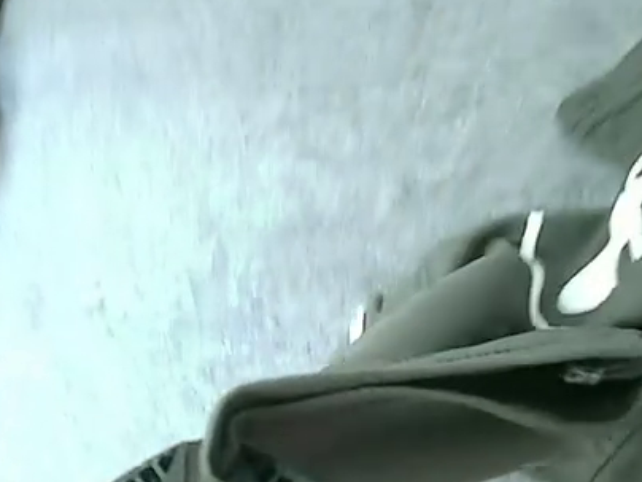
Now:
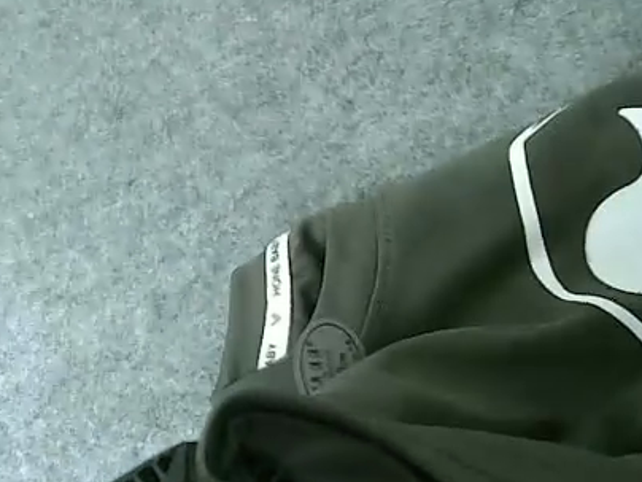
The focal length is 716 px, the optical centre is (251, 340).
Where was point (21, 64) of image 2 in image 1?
out of view
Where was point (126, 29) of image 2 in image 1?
out of view
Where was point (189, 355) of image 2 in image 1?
[423, 241]
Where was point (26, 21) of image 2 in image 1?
out of view
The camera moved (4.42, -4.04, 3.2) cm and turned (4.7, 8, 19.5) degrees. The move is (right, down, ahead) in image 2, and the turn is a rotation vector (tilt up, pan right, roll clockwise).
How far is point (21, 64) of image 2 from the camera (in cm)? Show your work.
Match in image 1: out of view, so can't triangulate
Depth by eye ≈ 37.2 cm
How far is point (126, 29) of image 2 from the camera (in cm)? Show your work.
Match in image 1: out of view, so can't triangulate
Depth by eye ≈ 34.7 cm
